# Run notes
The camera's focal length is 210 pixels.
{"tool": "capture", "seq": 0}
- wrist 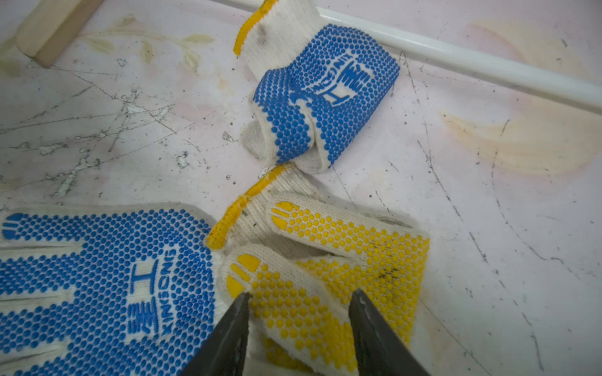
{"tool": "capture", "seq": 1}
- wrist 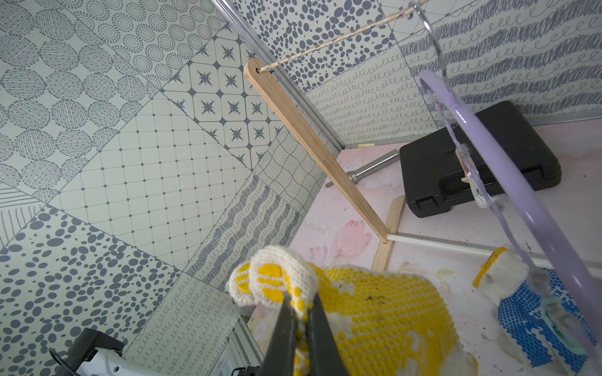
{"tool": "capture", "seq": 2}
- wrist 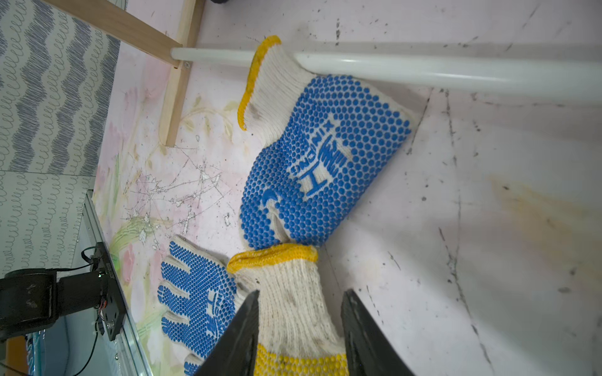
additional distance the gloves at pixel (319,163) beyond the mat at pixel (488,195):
1.4in.
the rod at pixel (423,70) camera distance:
4.2in.
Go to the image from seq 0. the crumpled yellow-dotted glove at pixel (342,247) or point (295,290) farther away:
The crumpled yellow-dotted glove at pixel (342,247).
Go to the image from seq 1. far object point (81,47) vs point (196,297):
Point (196,297).
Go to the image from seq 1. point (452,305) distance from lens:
14.2in.
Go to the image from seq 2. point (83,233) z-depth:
22.8in.
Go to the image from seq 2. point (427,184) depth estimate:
4.7in.
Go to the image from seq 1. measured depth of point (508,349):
11.4in.
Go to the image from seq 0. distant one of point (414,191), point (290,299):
Point (414,191).
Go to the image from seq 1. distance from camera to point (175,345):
24.5in.
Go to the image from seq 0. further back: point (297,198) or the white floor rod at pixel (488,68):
The white floor rod at pixel (488,68).
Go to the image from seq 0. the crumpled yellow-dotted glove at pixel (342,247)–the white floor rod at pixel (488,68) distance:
7.1in.
